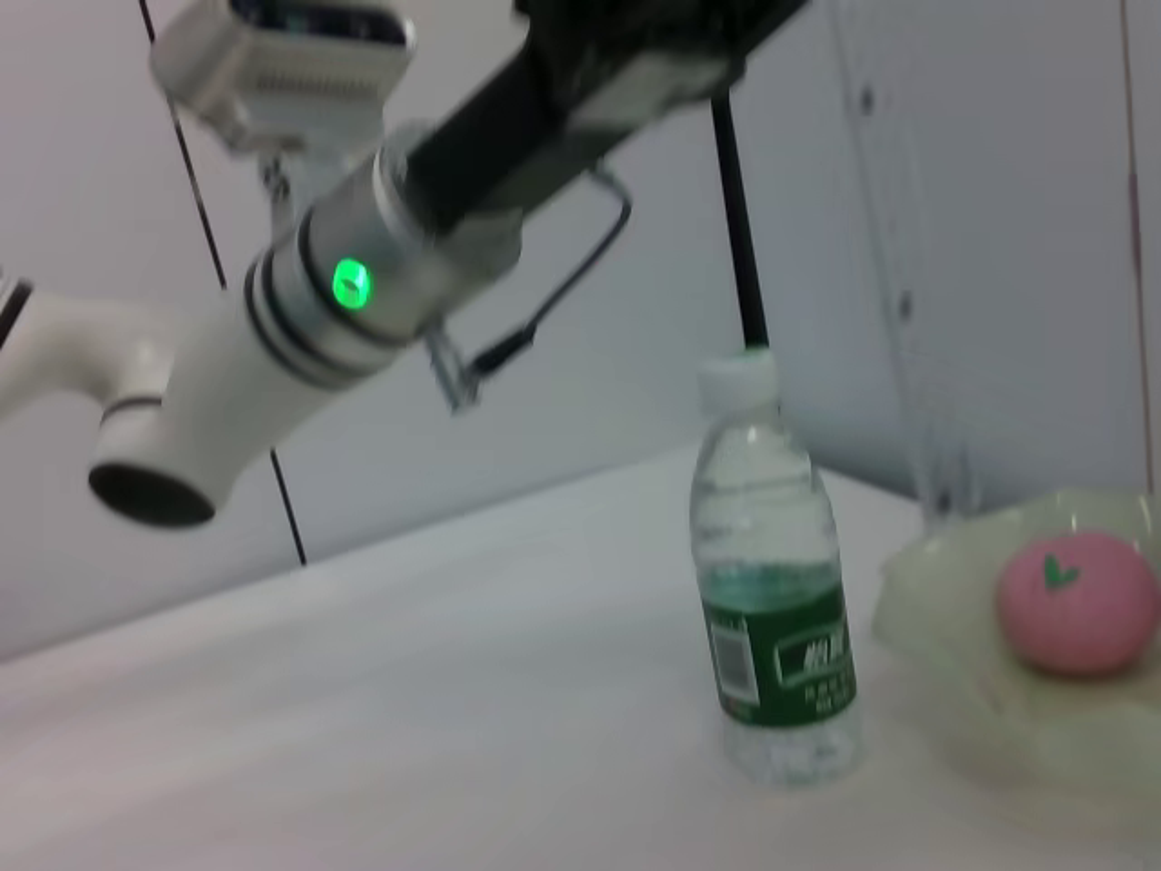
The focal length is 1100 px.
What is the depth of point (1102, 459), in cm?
61.1
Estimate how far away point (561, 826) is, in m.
0.467
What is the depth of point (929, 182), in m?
0.676
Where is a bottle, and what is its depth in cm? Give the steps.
Location: (759, 507)
Endpoints: (738, 359), (799, 784)
Size in the image = √((799 − 738)² + (784 − 359)²) = 429 px
Physical size ≈ 18.1 cm
Distance from the camera = focal length × physical size / size in the image = 1100 × 18.1 / 429 = 46.4 cm
